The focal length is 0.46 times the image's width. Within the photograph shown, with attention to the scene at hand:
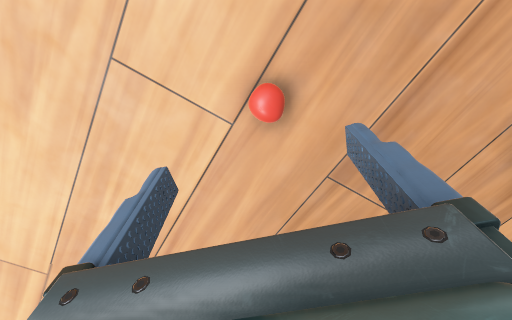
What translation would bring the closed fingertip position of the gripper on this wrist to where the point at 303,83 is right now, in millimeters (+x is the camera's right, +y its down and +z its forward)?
(47, -76, 89)

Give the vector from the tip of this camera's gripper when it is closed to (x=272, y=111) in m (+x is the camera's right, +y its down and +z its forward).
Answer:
(0.015, -0.044, 0.068)

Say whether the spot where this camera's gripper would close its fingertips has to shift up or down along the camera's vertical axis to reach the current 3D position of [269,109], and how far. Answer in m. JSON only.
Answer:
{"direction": "up", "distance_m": 0.046}

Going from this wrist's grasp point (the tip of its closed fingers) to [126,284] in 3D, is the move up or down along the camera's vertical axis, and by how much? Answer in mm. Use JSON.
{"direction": "down", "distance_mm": 32}

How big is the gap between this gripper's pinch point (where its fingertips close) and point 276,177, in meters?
0.147

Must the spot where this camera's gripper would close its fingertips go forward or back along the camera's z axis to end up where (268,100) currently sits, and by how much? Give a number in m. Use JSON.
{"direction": "forward", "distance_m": 0.065}

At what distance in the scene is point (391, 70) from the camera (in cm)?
23.6

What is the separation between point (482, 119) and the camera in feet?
0.858

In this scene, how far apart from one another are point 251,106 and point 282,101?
1.15 inches

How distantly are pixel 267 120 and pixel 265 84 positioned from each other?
3.3 centimetres

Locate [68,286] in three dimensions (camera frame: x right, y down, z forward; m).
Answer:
(-0.052, 0.035, 0.068)

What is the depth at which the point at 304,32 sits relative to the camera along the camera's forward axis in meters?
0.220

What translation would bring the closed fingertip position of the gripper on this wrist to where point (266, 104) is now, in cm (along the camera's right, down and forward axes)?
(0.9, -5.0, 6.5)

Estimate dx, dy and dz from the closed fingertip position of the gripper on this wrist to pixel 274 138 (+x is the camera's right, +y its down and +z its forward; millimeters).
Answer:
(21, -24, 118)

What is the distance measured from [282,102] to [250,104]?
30mm

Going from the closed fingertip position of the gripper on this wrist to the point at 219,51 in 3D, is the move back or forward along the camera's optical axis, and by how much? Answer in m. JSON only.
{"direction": "forward", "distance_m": 0.074}

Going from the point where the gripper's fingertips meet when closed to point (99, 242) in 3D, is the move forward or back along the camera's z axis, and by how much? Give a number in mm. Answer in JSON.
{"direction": "back", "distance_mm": 51}

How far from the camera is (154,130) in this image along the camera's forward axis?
265 mm

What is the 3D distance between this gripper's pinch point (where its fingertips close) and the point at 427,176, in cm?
9.0

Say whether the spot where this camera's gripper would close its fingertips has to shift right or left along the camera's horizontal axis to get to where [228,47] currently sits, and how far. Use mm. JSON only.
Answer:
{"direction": "left", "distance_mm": 26}
